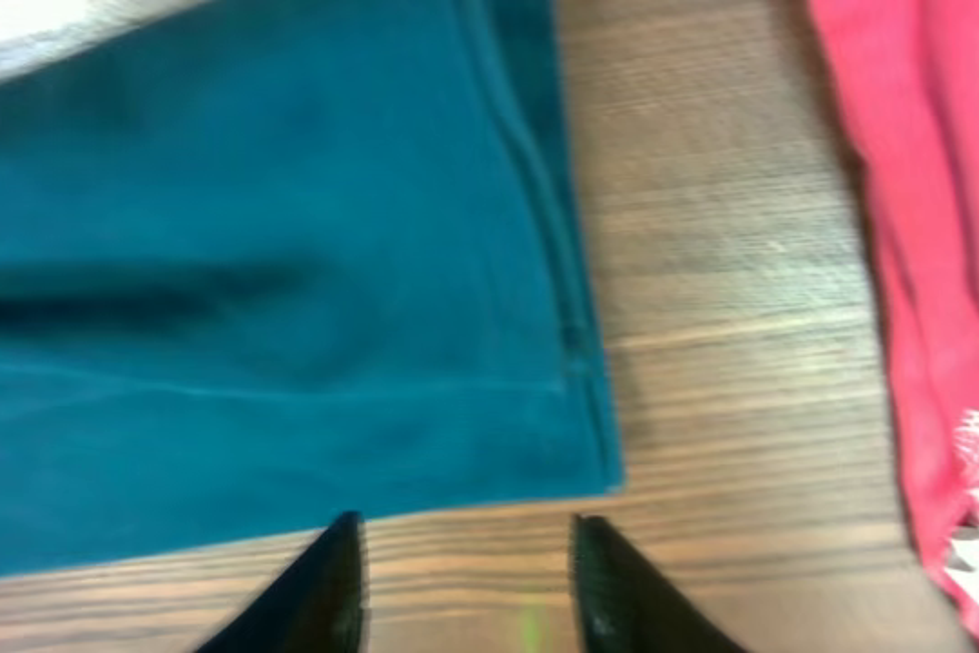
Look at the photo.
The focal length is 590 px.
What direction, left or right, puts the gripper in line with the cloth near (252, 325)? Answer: left
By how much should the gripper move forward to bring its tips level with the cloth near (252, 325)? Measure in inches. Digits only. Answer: 4.0
